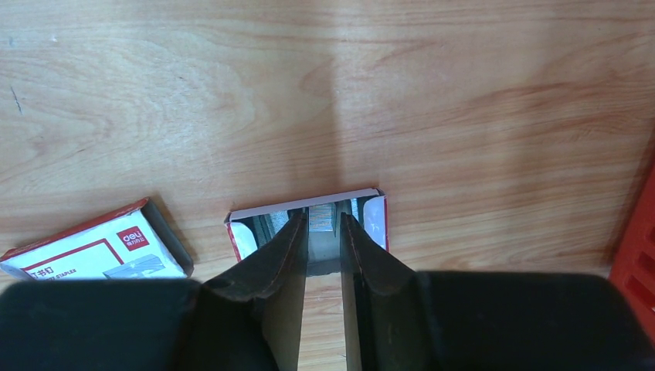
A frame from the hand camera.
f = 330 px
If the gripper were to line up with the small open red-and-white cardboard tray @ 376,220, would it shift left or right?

Right!

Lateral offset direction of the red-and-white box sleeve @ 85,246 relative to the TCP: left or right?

Looks like left.

